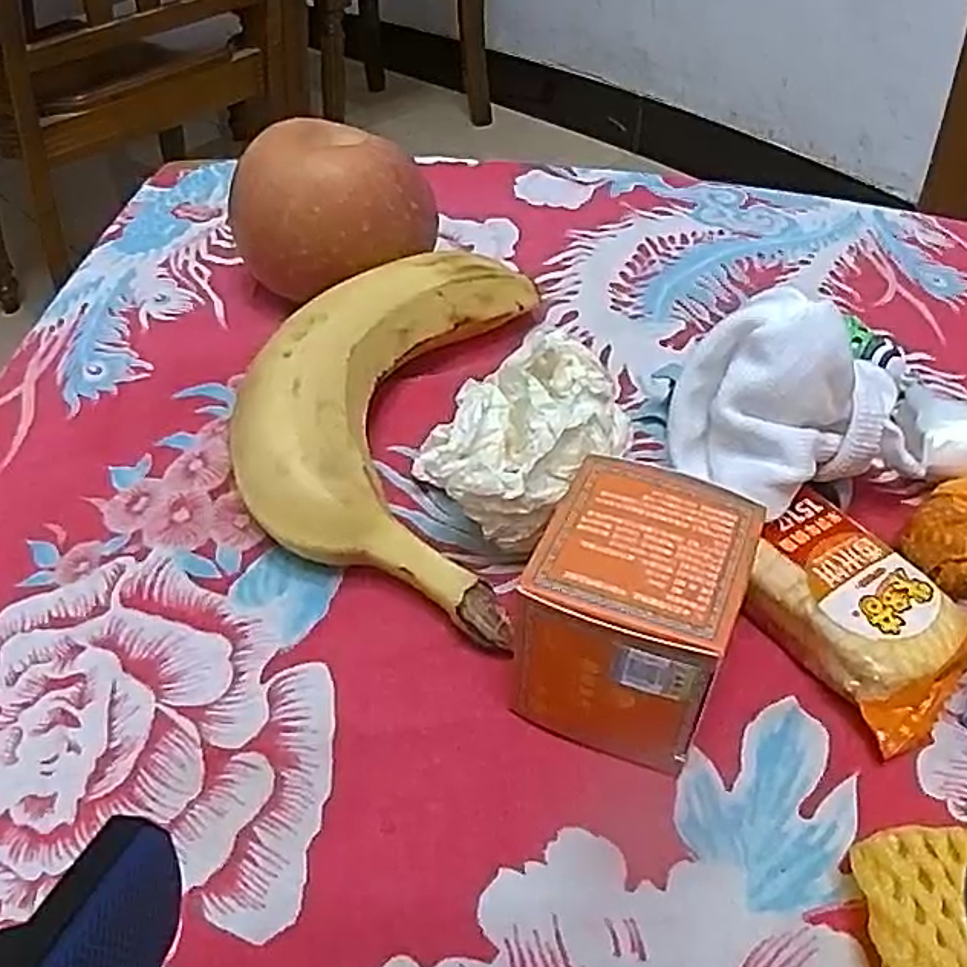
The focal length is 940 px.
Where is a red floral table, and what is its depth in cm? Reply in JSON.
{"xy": [127, 704], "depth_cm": 21.0}
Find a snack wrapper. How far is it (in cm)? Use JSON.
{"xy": [872, 614], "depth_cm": 22.3}
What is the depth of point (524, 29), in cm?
174.2
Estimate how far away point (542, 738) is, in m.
0.217
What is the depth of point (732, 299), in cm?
36.0
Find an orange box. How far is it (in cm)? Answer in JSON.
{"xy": [632, 609], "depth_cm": 18.8}
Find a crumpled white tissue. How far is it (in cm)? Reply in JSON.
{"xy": [520, 435], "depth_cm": 23.1}
